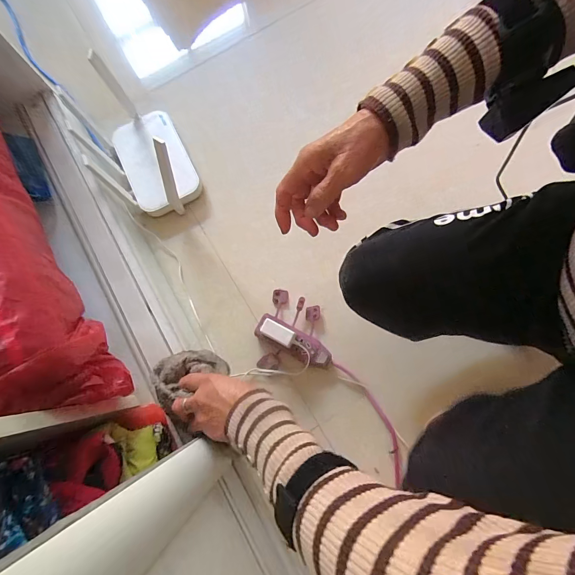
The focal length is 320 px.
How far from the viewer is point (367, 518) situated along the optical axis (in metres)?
0.192

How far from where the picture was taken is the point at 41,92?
1.879 ft

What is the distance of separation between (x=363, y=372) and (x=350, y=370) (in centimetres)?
2.3

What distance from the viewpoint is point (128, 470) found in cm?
38.4

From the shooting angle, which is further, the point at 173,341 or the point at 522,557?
the point at 173,341

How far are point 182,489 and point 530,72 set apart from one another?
0.473 meters

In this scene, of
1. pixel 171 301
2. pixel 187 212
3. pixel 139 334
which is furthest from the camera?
pixel 187 212

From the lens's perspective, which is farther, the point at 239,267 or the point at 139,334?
the point at 239,267

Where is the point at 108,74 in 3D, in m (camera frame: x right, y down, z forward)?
(-0.319, -0.379, 0.576)

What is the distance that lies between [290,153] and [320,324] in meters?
0.375

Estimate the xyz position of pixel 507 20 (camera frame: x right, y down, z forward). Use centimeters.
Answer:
(16.5, -20.0, 24.2)

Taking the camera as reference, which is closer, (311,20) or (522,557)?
(522,557)

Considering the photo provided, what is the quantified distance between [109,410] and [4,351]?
0.146 m

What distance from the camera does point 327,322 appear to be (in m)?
0.591

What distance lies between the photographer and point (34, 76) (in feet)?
1.848

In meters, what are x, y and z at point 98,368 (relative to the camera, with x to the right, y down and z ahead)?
(-0.224, 0.095, 0.381)

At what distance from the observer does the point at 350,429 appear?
561 mm

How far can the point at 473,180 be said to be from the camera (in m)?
0.708

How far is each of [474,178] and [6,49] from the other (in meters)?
0.896

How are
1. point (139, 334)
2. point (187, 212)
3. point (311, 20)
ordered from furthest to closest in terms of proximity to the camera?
point (311, 20) > point (187, 212) > point (139, 334)

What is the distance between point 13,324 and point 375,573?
13.65 inches

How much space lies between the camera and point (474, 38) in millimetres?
249

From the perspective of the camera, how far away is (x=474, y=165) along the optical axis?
0.692 m
